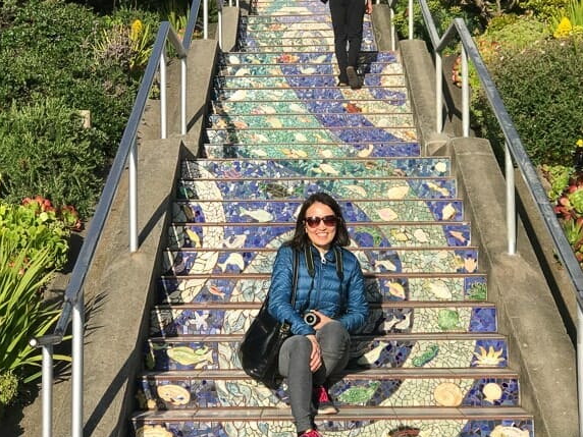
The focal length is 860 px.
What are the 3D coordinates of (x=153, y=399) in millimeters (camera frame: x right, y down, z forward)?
(-711, 934, 4476)

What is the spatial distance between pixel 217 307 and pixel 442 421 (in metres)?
1.46

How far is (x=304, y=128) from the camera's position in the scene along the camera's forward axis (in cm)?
714

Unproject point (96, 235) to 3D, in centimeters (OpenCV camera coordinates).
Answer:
(-93, 8, 416)

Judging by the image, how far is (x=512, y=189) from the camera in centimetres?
492

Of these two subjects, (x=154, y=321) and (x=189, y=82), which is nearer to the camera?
(x=154, y=321)

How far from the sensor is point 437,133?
6690 mm

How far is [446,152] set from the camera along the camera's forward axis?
6386mm

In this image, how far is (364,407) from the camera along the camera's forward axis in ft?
14.5

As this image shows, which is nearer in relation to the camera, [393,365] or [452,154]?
[393,365]

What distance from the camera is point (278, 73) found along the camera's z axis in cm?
824

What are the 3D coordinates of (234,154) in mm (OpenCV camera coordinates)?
(-444, -505, 6805)

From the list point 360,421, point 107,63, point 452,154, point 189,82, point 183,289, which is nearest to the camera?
point 360,421

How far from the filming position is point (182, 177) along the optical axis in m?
6.11

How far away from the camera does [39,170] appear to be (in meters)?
6.58

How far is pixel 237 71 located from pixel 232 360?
4154 mm

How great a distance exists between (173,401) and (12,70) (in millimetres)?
4546

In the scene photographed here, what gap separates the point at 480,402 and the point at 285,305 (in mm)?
1148

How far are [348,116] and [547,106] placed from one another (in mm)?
1674

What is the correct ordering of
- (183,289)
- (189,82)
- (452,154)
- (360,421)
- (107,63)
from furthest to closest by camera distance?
(107,63)
(189,82)
(452,154)
(183,289)
(360,421)

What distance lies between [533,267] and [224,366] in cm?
185

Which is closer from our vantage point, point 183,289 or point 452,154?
point 183,289

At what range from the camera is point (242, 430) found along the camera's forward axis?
4.26 metres
